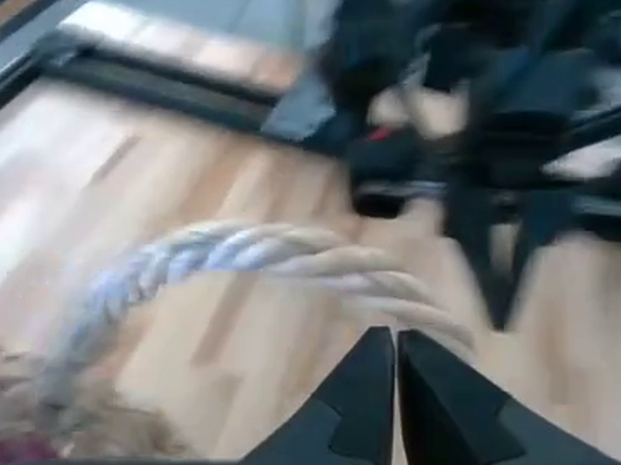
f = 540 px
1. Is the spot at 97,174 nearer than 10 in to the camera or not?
No
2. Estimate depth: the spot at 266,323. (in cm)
It's about 48.4 cm away.
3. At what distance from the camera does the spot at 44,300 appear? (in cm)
The depth is 48.2 cm.
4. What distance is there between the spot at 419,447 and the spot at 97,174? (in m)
Roughly 0.575 m.
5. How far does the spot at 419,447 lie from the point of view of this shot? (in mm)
Approximately 84 mm.
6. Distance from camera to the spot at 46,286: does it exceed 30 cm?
Yes
